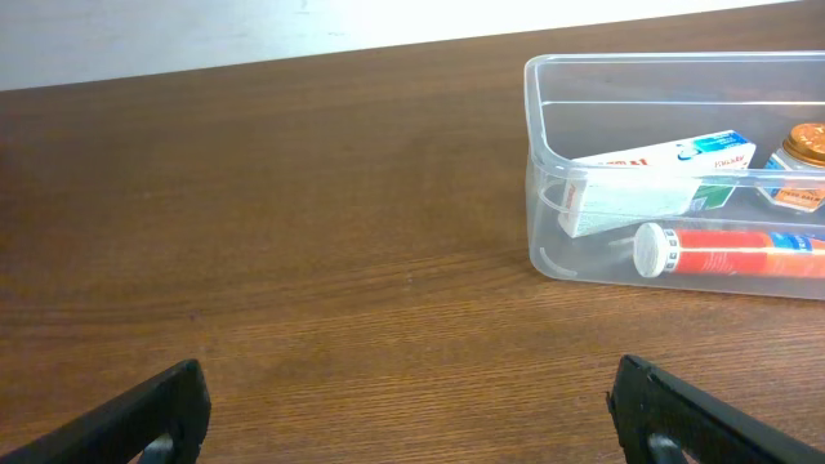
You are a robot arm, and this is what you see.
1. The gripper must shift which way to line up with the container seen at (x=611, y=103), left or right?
right
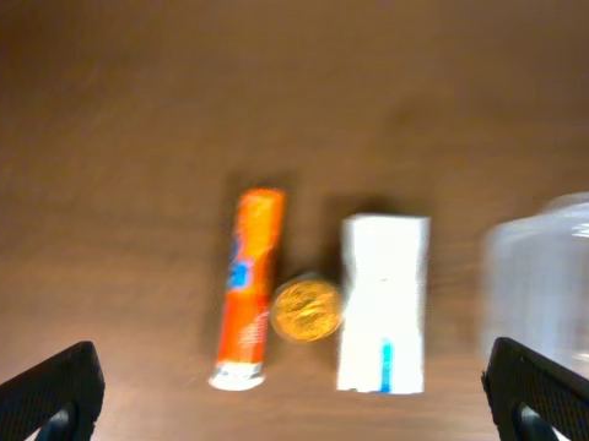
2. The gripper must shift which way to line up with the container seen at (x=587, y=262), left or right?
right
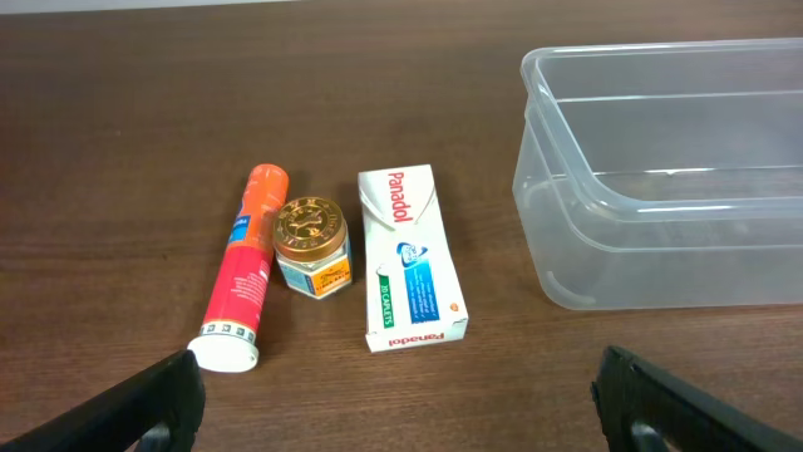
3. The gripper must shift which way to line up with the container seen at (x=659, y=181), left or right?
right
